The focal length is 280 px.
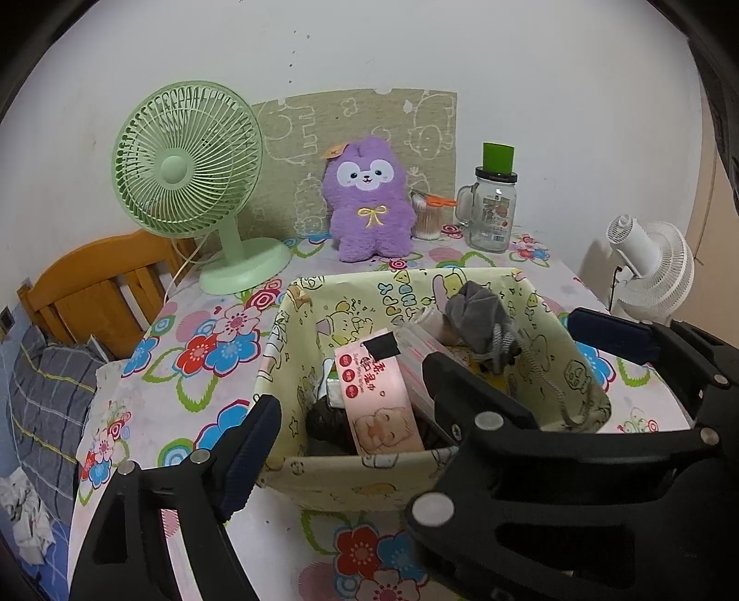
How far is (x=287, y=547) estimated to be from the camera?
0.146 meters

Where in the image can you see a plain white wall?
(415, 50)

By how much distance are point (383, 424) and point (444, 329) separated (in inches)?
3.18

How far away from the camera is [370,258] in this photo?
447mm

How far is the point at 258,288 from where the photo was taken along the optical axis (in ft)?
1.321

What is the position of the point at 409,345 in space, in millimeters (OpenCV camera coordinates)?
(24, 14, 184)

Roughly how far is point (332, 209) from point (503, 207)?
27.8 centimetres

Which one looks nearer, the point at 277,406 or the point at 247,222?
the point at 277,406

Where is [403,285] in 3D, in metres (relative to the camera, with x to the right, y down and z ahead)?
(0.025, -0.029, 0.223)

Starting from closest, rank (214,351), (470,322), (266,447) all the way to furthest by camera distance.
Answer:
(266,447)
(470,322)
(214,351)

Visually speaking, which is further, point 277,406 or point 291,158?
point 291,158

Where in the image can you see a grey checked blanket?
[41, 384]

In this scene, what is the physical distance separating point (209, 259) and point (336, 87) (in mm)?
388

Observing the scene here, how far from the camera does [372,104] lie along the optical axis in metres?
0.395

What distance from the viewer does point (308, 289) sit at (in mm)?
220

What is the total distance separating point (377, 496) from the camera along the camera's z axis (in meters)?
0.123

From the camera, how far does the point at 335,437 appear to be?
0.185m

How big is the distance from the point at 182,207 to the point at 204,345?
17.5cm

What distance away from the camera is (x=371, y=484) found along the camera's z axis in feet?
0.347
